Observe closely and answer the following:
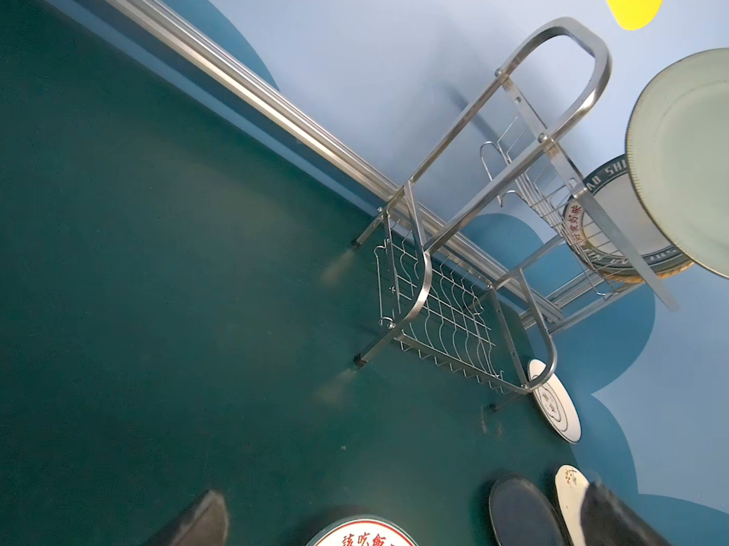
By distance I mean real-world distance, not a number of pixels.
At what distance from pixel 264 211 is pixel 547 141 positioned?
36.9cm

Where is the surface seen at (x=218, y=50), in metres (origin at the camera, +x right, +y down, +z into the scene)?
(-0.188, -0.272, 0.513)

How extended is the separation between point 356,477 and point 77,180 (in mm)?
390

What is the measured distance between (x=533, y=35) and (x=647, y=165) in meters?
0.22

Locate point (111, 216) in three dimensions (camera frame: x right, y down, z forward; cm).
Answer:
(-24.2, -4.9, 37.6)

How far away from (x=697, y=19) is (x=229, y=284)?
30.47 inches

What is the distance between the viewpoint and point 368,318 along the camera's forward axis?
52.6 cm

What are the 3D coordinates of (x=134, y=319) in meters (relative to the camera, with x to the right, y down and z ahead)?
(-0.199, 0.040, 0.331)

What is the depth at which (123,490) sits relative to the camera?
25.9cm

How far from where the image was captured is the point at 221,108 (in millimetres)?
578

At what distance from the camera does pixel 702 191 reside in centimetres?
27.5

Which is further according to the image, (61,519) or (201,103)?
(201,103)

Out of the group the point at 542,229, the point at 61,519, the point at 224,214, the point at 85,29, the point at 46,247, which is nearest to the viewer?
the point at 61,519

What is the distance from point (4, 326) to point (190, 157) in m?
0.27

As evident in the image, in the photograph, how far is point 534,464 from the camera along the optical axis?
591 millimetres

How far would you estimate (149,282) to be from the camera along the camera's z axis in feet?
1.17

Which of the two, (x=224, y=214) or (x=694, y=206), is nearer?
(x=694, y=206)

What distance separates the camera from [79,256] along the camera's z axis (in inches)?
13.29

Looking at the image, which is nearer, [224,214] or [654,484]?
[224,214]

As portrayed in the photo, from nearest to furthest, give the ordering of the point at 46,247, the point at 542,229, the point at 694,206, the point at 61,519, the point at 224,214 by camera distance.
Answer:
the point at 61,519 < the point at 694,206 < the point at 46,247 < the point at 224,214 < the point at 542,229

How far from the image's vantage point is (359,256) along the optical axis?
0.60m

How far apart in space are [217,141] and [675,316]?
96.2cm

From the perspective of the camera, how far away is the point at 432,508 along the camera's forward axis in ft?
1.31
